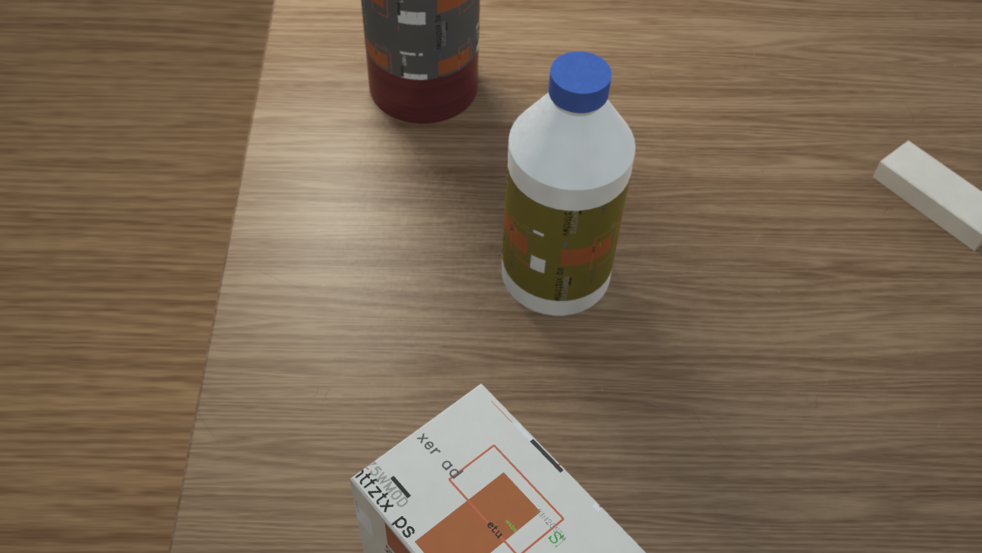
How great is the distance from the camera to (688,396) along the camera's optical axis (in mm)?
585

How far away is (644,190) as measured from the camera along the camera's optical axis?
0.676 m

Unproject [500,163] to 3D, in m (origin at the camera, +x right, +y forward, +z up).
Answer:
(0.006, 0.687, 0.074)

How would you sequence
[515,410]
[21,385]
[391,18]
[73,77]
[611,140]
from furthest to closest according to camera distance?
[73,77]
[21,385]
[391,18]
[515,410]
[611,140]

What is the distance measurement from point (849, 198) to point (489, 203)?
23.4cm

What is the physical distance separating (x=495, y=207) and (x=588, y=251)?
111 millimetres

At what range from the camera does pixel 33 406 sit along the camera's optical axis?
1.322m

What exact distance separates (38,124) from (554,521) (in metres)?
1.486

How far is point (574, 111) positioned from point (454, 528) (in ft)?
0.760

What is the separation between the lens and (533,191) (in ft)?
1.762

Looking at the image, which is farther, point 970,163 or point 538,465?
point 970,163

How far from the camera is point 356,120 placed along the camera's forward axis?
0.707 metres

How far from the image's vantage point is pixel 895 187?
67.6 cm

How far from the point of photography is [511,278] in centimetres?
61.2

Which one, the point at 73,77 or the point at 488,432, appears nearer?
the point at 488,432

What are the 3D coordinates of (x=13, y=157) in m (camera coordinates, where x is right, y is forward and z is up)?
(-0.721, 1.573, 0.180)

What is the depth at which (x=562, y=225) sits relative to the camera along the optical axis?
1.799 feet

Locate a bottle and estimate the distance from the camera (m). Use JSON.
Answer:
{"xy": [566, 190], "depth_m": 0.526}
